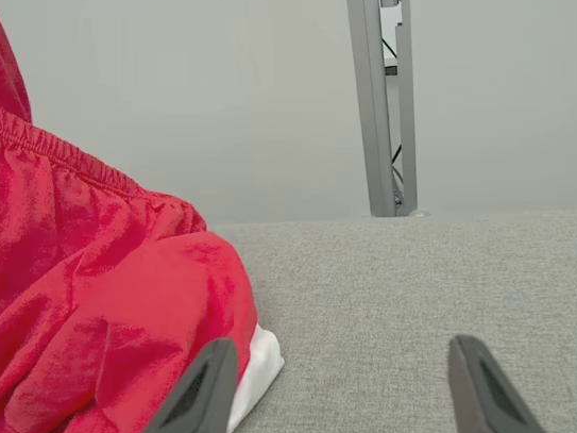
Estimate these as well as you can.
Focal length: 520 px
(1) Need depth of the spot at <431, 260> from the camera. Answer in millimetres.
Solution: approx. 334mm
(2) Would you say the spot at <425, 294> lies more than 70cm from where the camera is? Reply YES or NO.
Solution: NO
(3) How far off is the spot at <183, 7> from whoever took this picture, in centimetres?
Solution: approx. 67cm
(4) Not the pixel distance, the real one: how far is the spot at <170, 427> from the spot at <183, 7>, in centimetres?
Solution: approx. 66cm
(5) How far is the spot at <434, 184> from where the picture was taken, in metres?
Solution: approx. 0.70m
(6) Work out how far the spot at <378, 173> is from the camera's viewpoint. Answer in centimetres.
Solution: approx. 71cm
